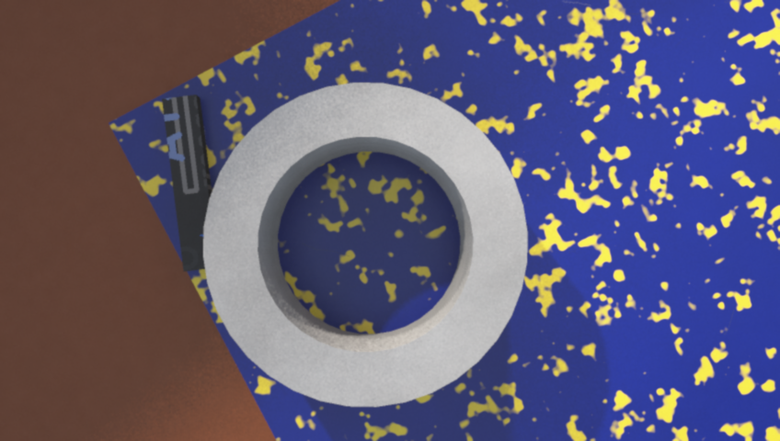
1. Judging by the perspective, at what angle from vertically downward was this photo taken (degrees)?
1
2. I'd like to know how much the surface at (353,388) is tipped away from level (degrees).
0
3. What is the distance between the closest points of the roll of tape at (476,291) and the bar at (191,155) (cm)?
0.5
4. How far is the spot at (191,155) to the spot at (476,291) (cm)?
13.0
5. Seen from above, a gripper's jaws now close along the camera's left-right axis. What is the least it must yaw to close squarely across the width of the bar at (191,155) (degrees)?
12
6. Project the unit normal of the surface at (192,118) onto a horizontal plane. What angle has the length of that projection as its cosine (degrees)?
90
